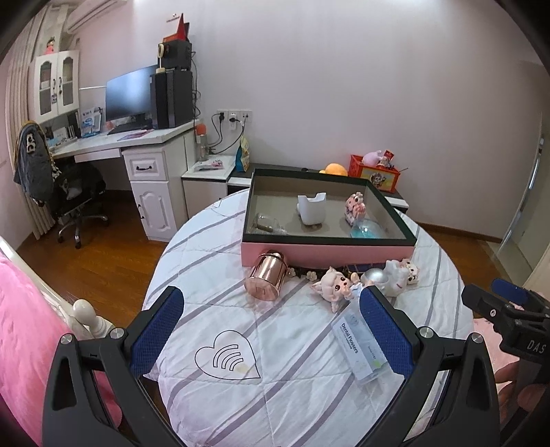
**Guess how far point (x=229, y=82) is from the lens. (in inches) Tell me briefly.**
Point (x=229, y=82) appears at a camera distance of 46.2 in.

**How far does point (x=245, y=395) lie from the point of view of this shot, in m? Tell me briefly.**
Point (x=245, y=395) has a depth from the camera of 0.157 m.

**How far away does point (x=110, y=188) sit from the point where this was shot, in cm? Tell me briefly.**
The range from the camera to point (x=110, y=188) is 174.3 cm.

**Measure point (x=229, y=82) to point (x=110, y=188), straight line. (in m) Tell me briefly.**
Measured point to point, point (x=229, y=82) and point (x=110, y=188) are 1.624 m apart.

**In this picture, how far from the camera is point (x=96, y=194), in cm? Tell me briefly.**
Looking through the camera, point (x=96, y=194) is about 125.6 cm away.

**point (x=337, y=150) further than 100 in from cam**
No

